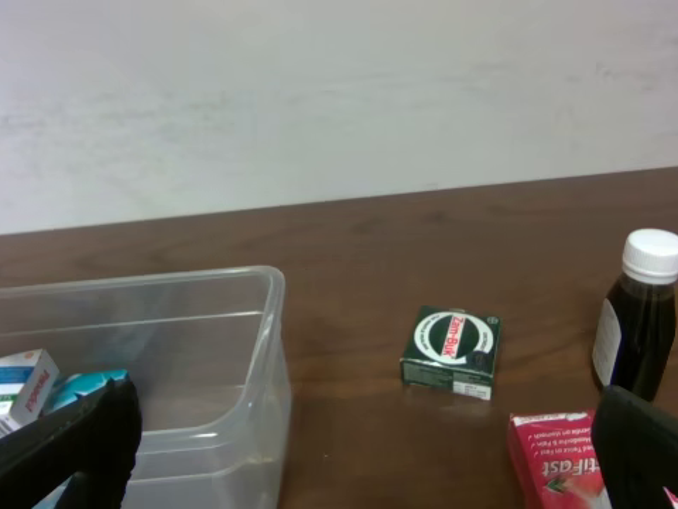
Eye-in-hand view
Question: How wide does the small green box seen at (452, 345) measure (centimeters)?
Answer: 6.0 cm

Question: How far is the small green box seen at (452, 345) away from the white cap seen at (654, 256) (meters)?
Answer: 0.137 m

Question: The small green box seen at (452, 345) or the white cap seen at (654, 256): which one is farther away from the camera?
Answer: The small green box

